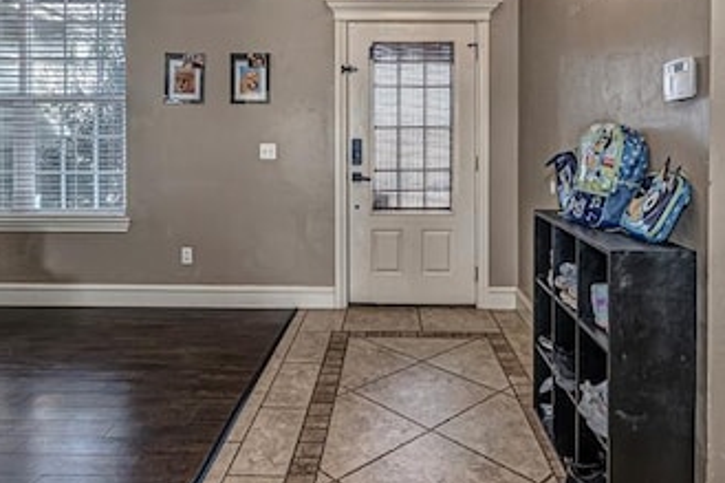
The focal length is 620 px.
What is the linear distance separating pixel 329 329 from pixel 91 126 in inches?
92.4

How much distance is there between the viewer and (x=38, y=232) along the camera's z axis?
4.65 meters

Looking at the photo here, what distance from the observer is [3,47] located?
453cm

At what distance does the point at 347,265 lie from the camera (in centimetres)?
453

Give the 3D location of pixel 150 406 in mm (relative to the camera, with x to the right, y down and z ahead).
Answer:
(-976, 742, 3036)

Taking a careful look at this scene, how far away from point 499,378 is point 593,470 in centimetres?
105

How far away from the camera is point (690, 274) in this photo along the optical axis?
1.85m

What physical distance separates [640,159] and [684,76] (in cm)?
37

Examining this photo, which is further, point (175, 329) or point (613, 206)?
point (175, 329)

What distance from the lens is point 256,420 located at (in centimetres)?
288

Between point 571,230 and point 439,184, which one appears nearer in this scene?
point 571,230

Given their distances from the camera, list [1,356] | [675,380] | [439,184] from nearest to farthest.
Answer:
[675,380], [1,356], [439,184]

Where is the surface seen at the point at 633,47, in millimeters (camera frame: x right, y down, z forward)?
(1019, -731, 2217)

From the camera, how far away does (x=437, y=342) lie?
381 cm

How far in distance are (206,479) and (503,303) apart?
103 inches

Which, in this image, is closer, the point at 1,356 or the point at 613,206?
the point at 613,206

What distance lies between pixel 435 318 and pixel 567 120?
1.72 meters

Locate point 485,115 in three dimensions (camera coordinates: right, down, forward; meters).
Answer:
(0.88, -0.91, 4.31)

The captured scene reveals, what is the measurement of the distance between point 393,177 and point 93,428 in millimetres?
2439

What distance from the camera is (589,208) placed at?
7.46 ft

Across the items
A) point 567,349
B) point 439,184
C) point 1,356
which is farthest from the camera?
point 439,184

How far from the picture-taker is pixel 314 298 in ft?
15.0

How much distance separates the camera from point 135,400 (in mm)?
3105
